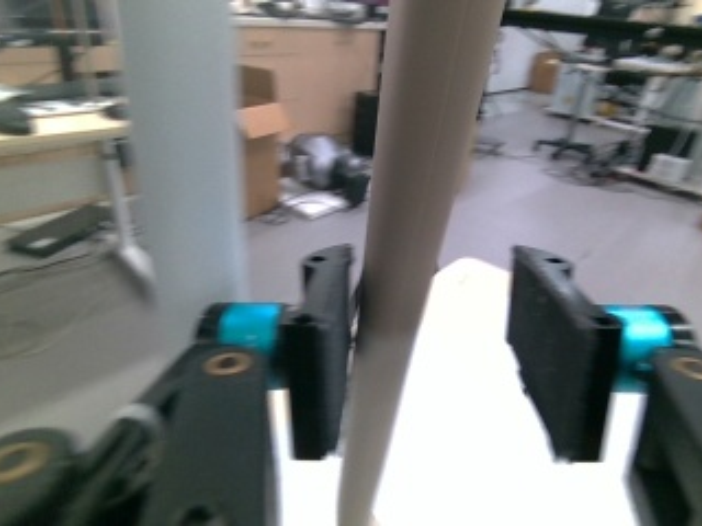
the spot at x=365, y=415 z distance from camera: 0.4 feet
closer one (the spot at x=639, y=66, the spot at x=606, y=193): the spot at x=606, y=193
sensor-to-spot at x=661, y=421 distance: 0.2 feet
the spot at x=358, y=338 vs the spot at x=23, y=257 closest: the spot at x=358, y=338
